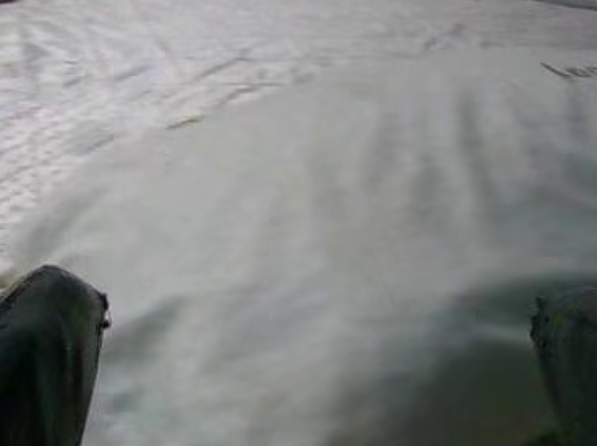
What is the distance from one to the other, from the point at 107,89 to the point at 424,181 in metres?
0.576

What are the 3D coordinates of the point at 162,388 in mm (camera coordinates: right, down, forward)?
(-57, 70, 272)

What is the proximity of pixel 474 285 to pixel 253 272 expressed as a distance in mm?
99

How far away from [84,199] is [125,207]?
0.036 m

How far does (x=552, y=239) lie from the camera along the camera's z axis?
0.340 meters

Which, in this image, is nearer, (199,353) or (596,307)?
(596,307)

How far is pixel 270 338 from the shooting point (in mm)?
265

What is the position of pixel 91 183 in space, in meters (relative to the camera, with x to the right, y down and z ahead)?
(-0.124, -0.023, 0.393)

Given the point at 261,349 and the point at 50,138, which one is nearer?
the point at 261,349

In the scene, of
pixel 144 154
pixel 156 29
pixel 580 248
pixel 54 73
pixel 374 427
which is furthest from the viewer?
pixel 156 29

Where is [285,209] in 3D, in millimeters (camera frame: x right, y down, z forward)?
(-7, -6, 325)

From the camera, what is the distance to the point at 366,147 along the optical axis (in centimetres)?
36.6

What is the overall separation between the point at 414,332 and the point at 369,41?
0.856 meters

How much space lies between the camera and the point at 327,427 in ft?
0.780

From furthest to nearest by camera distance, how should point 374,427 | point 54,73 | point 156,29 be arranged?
1. point 156,29
2. point 54,73
3. point 374,427

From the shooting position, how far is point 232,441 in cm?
23.9

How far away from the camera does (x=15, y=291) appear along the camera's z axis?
0.087 meters

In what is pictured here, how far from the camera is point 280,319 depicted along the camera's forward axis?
0.271m

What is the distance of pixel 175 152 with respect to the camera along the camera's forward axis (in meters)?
0.392

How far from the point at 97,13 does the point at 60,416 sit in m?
1.098

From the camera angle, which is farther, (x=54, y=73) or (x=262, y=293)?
(x=54, y=73)

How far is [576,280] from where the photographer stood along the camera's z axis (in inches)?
12.91

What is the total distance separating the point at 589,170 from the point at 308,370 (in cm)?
22.5
